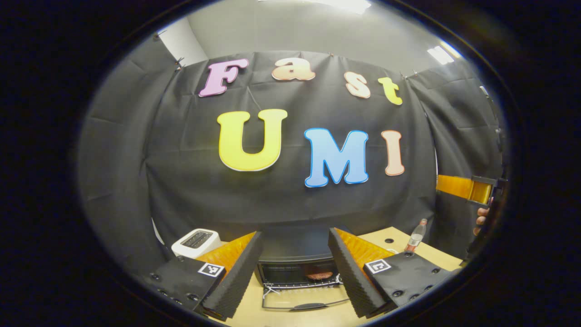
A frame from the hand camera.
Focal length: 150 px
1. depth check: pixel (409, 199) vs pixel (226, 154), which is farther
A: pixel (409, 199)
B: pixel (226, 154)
A
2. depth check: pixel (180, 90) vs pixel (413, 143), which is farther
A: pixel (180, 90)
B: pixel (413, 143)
B
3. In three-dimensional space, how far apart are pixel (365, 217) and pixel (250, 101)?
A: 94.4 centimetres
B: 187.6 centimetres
A
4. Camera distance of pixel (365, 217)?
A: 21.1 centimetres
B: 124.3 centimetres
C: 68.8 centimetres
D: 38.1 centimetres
C
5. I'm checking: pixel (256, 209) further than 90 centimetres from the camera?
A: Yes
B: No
B
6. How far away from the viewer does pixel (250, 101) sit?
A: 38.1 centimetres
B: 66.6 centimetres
B
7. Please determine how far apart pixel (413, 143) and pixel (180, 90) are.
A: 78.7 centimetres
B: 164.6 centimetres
B
